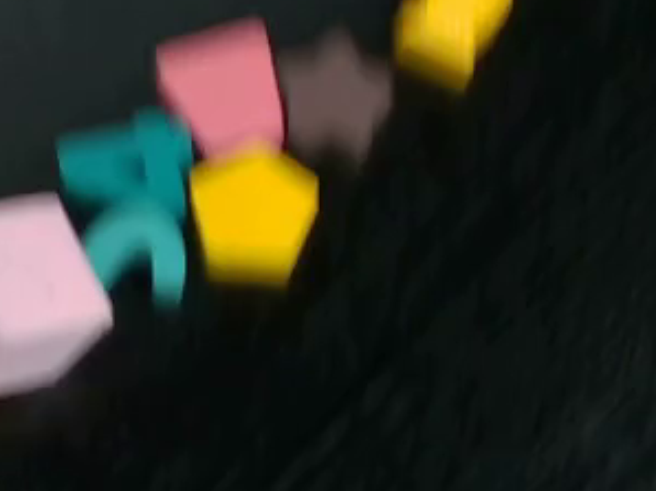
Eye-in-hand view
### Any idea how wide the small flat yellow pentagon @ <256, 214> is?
3.3 cm.

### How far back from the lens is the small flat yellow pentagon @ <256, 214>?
35.7 cm.

